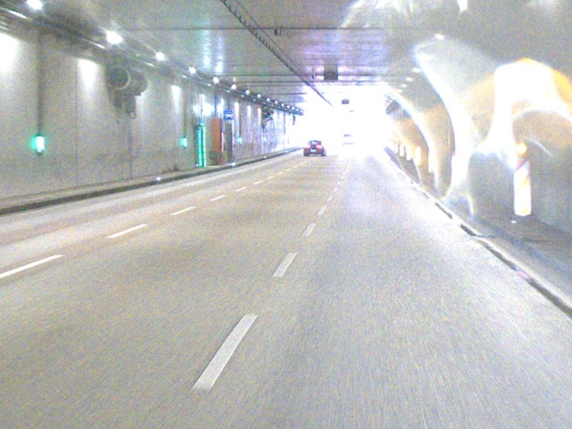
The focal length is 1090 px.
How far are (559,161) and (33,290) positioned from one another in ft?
34.8

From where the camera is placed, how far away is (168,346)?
846 centimetres

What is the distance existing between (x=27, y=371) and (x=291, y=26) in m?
28.6

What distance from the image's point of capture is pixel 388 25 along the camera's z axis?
34.6 m

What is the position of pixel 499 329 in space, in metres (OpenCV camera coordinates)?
(1.80, 0.93, 9.21)

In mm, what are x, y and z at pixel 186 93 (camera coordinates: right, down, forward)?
(-5012, -5849, 56111)

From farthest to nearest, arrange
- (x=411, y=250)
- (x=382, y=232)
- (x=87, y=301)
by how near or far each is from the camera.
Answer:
(x=382, y=232)
(x=411, y=250)
(x=87, y=301)

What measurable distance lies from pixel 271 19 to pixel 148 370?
2678cm

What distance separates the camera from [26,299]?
35.7ft

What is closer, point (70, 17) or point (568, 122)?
point (568, 122)

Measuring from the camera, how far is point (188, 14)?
3219 centimetres

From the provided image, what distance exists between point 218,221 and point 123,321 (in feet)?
40.2

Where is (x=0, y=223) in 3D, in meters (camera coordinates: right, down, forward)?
(-5.27, 0.15, 20.91)

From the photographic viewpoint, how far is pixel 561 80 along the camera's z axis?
18695 millimetres

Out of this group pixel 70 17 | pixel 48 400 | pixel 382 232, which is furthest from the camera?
pixel 70 17

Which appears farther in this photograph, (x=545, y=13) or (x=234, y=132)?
(x=234, y=132)

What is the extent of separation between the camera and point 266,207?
2675cm

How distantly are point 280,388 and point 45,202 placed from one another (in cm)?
2121

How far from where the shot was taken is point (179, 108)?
54.2 m

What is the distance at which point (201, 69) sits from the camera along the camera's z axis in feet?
184

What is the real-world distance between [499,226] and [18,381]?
14.1 m

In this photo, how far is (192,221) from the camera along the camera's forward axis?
72.6ft
